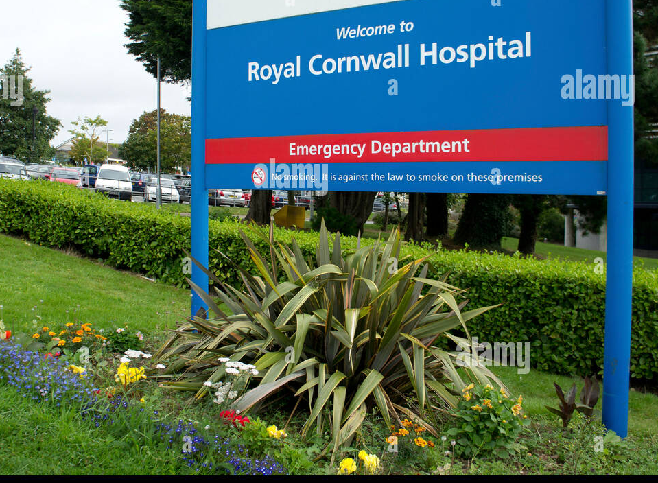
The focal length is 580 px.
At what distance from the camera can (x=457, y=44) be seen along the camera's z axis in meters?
4.10

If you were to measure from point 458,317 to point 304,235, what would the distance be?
183 inches

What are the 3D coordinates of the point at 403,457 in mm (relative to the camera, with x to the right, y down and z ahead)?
(402, 1183, 3273)

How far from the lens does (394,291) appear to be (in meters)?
4.05

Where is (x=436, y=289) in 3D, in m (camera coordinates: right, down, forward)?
(0.73, 0.32, 4.04)

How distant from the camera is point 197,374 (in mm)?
4072

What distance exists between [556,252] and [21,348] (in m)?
24.4

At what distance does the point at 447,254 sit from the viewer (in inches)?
279

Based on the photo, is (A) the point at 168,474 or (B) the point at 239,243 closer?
(A) the point at 168,474

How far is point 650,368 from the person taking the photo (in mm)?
5788

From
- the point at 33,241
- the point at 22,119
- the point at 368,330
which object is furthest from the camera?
the point at 22,119

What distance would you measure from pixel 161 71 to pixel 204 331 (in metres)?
21.1

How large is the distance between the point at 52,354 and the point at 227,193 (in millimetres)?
41164

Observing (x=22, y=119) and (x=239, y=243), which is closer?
(x=239, y=243)

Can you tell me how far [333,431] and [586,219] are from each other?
13930mm

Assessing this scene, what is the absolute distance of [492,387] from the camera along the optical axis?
12.4 ft

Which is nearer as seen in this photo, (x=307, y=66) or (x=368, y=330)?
(x=368, y=330)

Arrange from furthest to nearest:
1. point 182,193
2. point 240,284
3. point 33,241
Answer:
point 182,193
point 33,241
point 240,284

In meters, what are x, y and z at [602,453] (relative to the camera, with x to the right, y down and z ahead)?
(1.53, 1.19, 3.44)

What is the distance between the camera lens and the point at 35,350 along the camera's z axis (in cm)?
401

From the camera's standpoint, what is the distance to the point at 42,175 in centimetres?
3384

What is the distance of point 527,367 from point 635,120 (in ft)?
26.7

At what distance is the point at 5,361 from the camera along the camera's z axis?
3.73m
